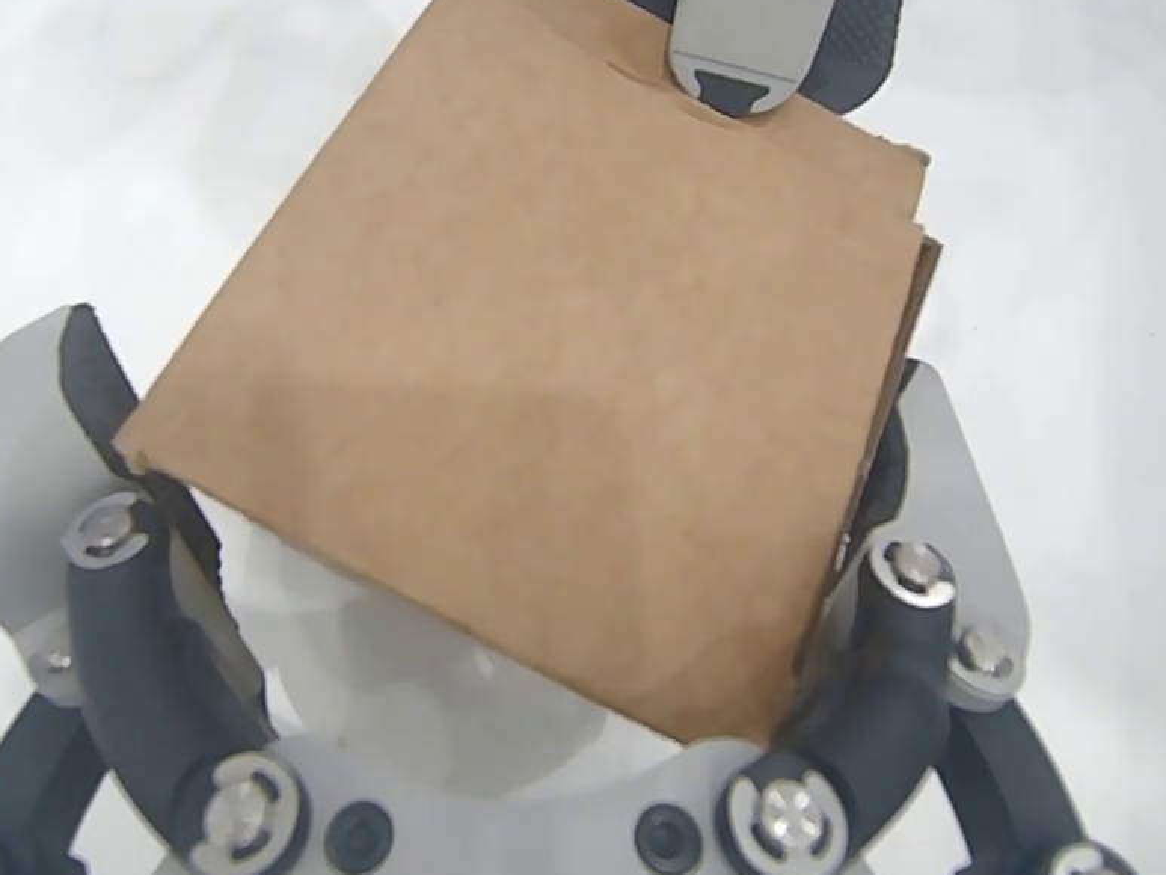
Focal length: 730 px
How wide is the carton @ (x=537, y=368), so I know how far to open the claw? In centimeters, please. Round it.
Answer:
8cm.
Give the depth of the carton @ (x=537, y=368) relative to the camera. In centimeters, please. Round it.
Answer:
9cm.
